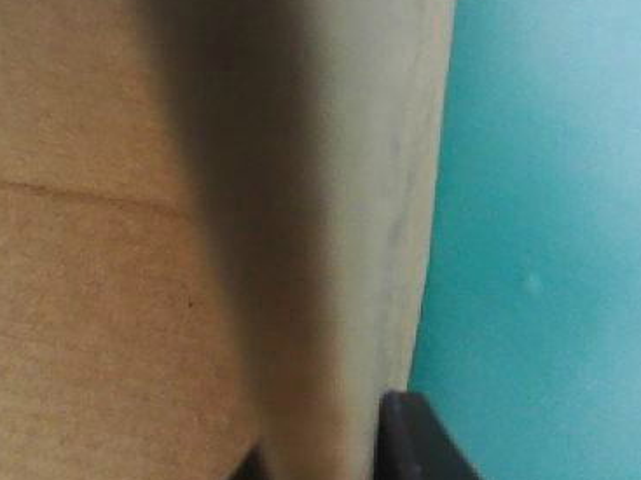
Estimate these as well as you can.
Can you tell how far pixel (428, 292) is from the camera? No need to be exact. About 22 cm
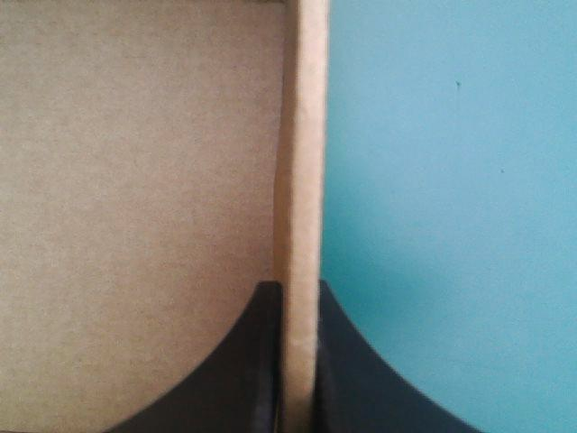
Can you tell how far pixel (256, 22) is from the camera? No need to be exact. About 17 cm
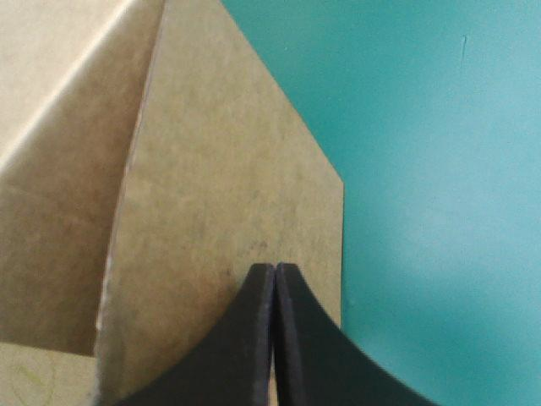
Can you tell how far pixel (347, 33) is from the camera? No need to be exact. About 28 cm
